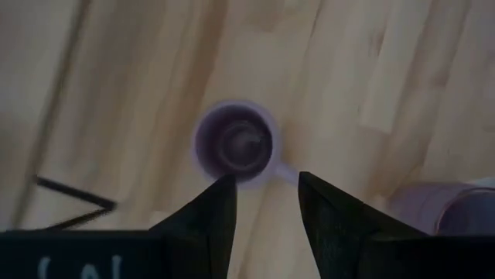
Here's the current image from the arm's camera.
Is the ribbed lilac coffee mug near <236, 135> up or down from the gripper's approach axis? Down.
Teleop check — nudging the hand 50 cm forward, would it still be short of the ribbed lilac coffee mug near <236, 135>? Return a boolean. False
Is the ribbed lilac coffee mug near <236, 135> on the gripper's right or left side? Left.
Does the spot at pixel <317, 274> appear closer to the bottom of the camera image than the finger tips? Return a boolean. True.
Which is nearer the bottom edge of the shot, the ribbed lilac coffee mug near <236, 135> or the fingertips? The fingertips.
